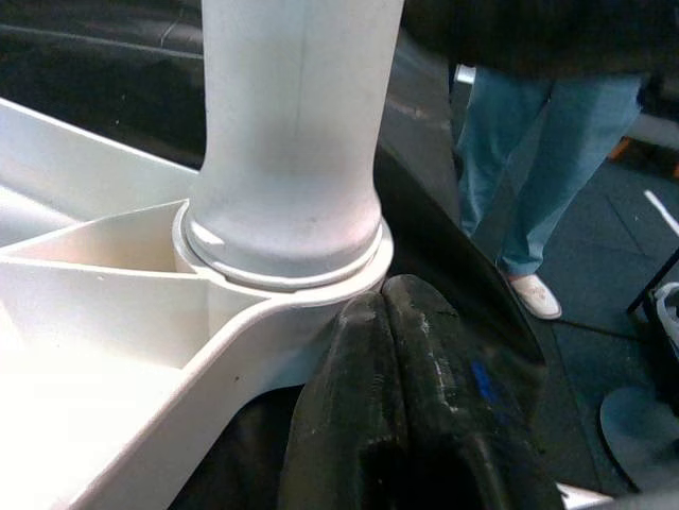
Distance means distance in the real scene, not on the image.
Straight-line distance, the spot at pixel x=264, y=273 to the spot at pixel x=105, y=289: 1.9 inches.
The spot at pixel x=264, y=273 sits 3.4 inches from the camera.
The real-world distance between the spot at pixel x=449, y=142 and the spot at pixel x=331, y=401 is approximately 9.1 inches.
